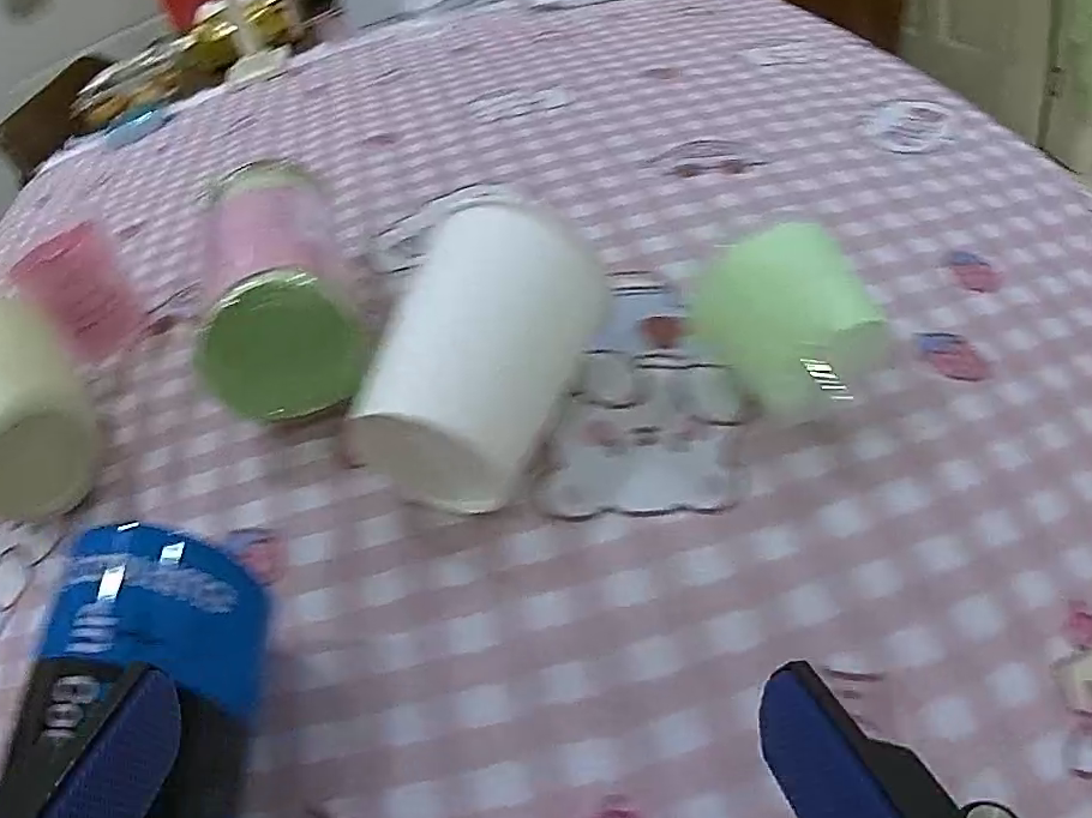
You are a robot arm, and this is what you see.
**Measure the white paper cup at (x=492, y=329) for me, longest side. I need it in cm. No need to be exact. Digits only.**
11

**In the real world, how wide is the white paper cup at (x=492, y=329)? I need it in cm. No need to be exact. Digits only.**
6

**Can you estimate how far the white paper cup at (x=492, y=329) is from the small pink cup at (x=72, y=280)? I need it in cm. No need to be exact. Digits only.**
25

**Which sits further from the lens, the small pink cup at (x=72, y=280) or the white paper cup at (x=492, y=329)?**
small pink cup

